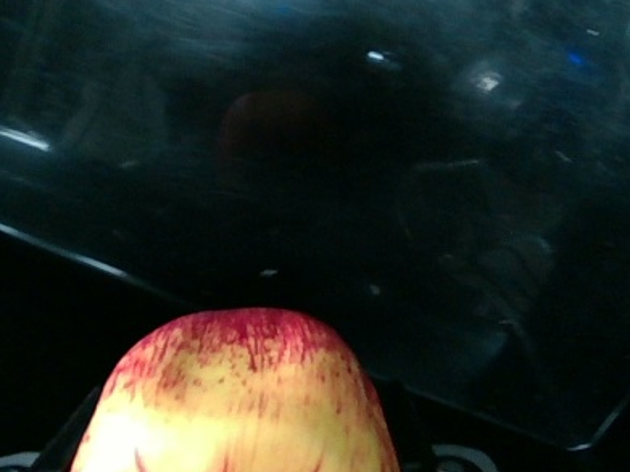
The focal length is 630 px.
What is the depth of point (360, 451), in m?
0.112
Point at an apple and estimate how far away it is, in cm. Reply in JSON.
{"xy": [239, 440], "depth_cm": 10.6}
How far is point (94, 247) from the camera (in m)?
0.226
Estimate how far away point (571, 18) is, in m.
0.195
